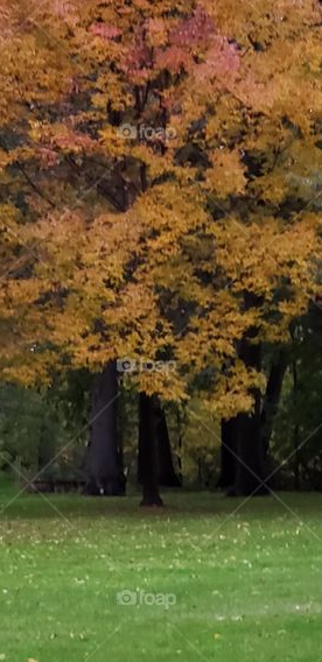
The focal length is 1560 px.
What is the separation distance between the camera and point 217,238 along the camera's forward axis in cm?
2714

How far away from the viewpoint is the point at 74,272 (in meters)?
26.0

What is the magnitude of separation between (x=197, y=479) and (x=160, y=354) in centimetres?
2503

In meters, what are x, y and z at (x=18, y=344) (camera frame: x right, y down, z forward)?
(-2.50, 0.23, 27.29)

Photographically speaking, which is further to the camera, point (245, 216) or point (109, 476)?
point (109, 476)

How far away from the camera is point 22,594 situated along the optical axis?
1574 centimetres

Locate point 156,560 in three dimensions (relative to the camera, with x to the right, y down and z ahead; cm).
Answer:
(-5, 285, 1944)

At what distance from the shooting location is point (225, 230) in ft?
88.9

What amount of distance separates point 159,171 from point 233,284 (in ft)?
7.95

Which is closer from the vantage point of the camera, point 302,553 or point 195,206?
point 302,553

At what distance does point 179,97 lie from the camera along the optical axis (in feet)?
88.4

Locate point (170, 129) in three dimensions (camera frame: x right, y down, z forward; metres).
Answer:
(0.17, -3.44, 26.56)

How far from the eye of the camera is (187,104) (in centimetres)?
2644

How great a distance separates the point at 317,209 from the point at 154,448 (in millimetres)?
5841

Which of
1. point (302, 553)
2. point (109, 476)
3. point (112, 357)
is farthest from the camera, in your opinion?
point (109, 476)

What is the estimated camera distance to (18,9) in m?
26.7

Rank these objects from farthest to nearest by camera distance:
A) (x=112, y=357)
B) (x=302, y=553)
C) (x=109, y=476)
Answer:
(x=109, y=476) > (x=112, y=357) > (x=302, y=553)

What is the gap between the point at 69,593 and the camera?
15.8 metres

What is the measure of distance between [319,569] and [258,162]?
41.3ft

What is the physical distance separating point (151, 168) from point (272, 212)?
3558 mm

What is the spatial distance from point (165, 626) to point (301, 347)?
2856 cm

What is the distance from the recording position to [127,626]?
1338cm

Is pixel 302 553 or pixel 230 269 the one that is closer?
pixel 302 553
